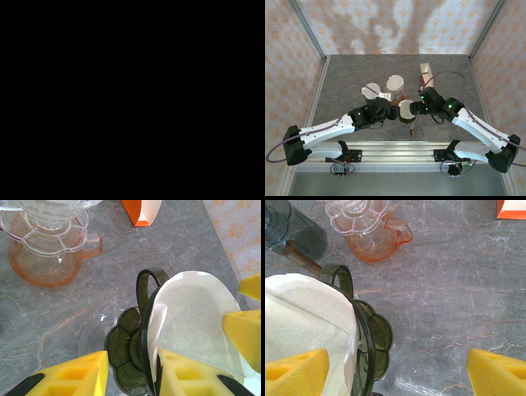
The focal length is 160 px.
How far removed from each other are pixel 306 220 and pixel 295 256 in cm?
8.7

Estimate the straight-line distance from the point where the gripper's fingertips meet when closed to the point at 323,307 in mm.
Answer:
66

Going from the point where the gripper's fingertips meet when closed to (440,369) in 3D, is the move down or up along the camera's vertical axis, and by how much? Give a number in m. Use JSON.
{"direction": "down", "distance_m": 0.083}

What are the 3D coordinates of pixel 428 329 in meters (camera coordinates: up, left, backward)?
(-0.056, -0.054, -0.271)

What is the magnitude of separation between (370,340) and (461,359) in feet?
0.70

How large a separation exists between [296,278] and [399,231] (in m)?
0.22

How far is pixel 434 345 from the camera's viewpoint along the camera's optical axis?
0.27m

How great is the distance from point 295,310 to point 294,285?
0.02 meters

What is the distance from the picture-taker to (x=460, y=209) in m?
0.29

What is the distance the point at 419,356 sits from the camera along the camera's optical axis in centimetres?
26.8

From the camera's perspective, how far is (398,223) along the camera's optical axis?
9.12 inches

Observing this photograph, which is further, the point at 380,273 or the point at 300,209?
the point at 300,209

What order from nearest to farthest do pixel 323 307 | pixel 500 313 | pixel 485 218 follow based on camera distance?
pixel 323 307, pixel 500 313, pixel 485 218

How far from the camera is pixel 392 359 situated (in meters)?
0.28

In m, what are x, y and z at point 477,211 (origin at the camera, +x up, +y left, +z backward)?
(0.153, -0.145, -0.283)

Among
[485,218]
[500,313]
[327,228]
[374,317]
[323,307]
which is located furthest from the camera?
[327,228]

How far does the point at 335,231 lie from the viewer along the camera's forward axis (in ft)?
1.10

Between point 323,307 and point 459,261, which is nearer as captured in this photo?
point 323,307

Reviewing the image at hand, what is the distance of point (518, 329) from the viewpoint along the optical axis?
24.6cm

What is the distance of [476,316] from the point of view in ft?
0.85

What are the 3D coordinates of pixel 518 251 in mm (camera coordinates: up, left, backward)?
(74, -200, -261)

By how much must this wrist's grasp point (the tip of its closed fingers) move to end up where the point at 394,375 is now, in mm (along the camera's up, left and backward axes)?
(-100, 6, -178)

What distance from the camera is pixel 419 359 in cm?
26.8

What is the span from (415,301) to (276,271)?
31.5cm

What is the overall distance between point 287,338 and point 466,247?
0.933 feet

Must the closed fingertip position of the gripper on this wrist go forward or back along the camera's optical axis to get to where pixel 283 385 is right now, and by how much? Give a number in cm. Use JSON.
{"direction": "back", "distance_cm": 3.4}

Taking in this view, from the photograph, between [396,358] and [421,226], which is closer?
[396,358]
